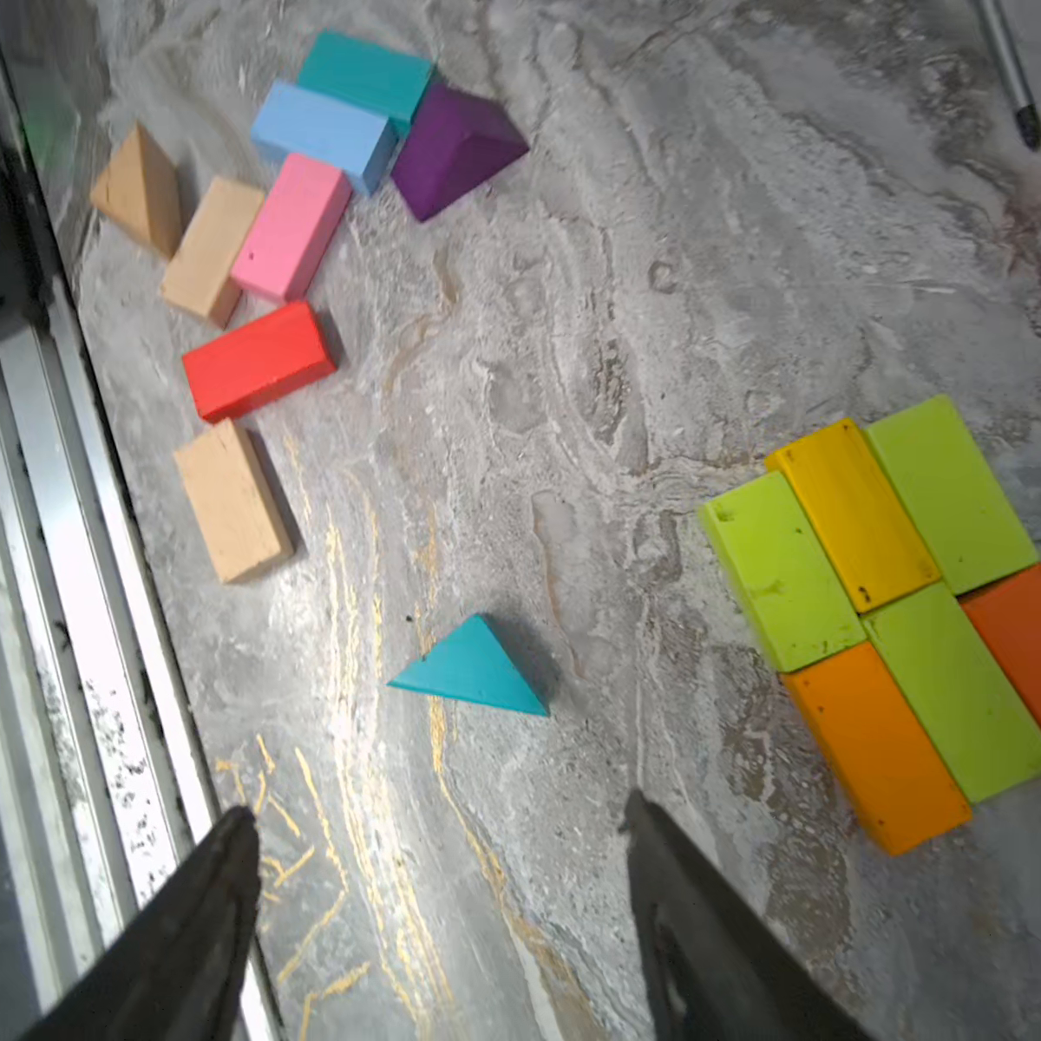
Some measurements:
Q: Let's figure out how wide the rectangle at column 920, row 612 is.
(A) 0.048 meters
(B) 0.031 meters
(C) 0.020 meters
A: B
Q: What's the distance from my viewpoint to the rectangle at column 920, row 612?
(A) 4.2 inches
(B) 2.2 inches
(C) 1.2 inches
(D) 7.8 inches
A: D
